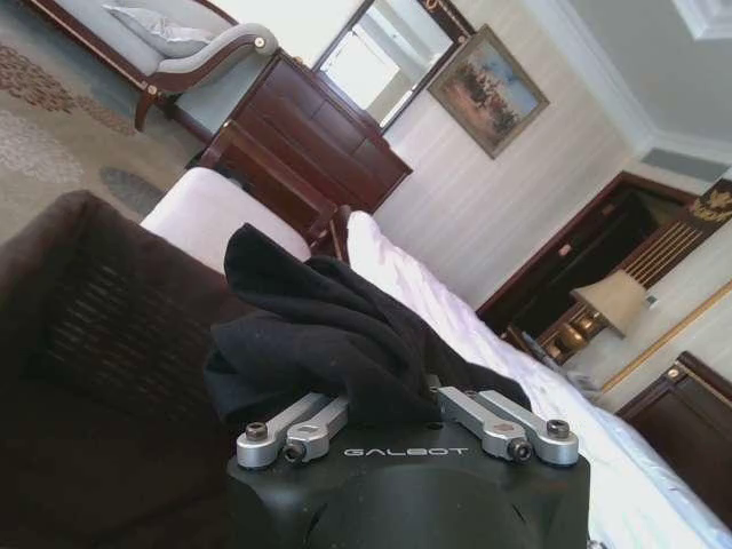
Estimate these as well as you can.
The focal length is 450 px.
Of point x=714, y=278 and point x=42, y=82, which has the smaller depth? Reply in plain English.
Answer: Looking at point x=714, y=278 and point x=42, y=82, what sits nearer the lens is point x=42, y=82.
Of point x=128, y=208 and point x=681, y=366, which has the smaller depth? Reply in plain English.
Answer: Looking at point x=128, y=208 and point x=681, y=366, what sits nearer the lens is point x=128, y=208.
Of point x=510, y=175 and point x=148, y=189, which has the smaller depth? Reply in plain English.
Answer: Looking at point x=510, y=175 and point x=148, y=189, what sits nearer the lens is point x=148, y=189.
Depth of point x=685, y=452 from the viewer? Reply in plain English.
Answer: Along the camera's viewing axis, point x=685, y=452 is 2.27 meters out.
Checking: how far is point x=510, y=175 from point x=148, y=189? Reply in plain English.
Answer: Measured point to point, point x=510, y=175 and point x=148, y=189 are 2.79 meters apart.
